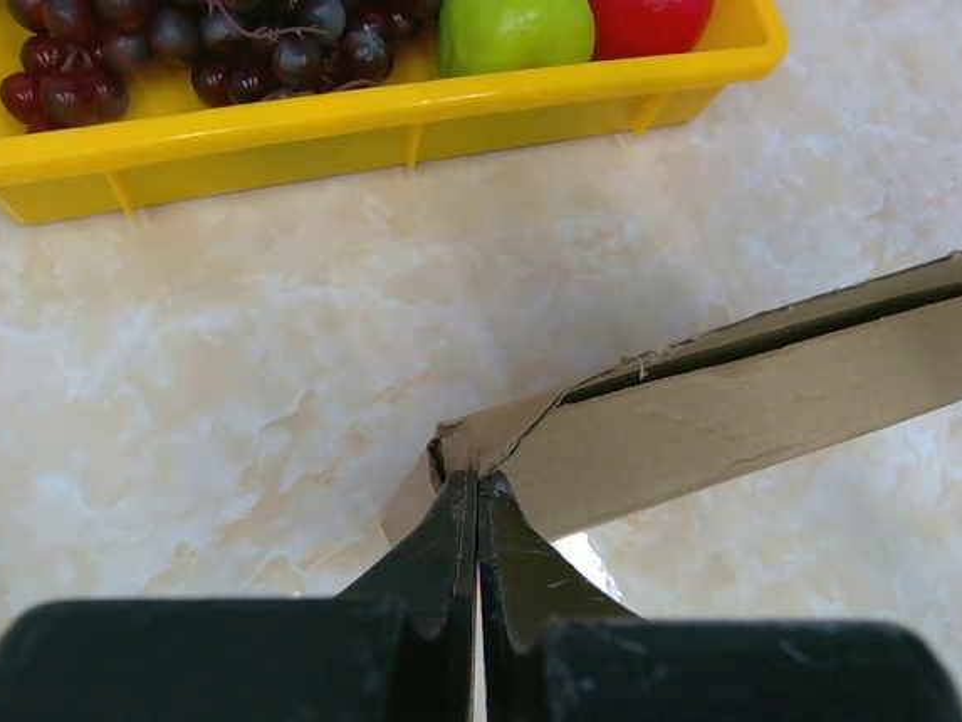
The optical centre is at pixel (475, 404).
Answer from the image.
the fingertips are the origin. camera axes are x right, y down, z forward. where is the green apple, in centimeters?
(0.4, -17.7, 13.0)
